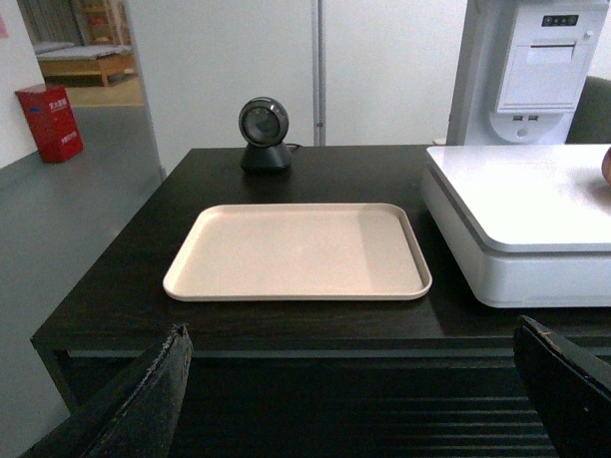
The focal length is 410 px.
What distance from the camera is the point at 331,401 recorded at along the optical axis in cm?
41.0

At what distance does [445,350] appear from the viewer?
1.247 ft

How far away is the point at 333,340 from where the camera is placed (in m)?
0.38

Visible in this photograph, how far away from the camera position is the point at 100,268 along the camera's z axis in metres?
0.50

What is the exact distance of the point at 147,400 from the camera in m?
0.08

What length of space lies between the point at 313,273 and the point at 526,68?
1.442ft

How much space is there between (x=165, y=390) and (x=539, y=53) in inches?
26.59

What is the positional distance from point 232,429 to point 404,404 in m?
0.19

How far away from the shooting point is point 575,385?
0.08 meters

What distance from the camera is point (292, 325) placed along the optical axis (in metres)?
0.41

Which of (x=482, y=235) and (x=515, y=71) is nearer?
(x=482, y=235)

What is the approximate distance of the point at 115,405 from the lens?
0.07 m

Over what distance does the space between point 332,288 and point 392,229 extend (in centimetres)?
15.2

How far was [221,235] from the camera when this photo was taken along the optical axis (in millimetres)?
562

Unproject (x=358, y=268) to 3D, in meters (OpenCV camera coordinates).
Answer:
(0.064, 0.048, 0.479)

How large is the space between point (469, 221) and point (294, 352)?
0.756ft

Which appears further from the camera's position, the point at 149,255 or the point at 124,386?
the point at 149,255

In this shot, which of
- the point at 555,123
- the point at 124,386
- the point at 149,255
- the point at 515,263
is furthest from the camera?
the point at 555,123

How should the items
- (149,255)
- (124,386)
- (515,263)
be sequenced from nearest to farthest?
(124,386) → (515,263) → (149,255)

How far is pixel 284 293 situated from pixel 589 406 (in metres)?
0.37

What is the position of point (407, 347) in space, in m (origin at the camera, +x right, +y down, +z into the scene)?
(0.099, 0.115, 0.382)

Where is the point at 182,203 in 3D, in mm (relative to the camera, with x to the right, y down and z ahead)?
(-202, -42, 664)

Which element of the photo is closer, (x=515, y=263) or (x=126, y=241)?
(x=515, y=263)
